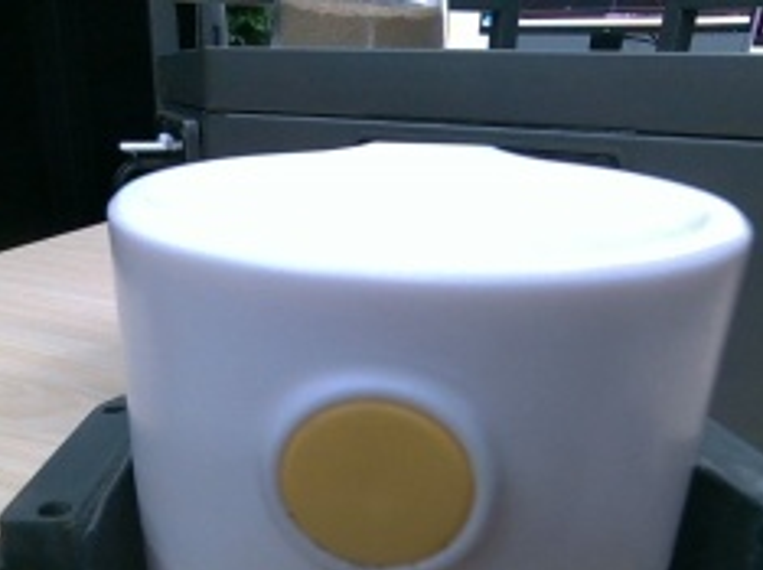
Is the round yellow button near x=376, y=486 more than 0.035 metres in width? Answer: No
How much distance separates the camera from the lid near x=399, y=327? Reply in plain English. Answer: The depth is 0.05 metres.
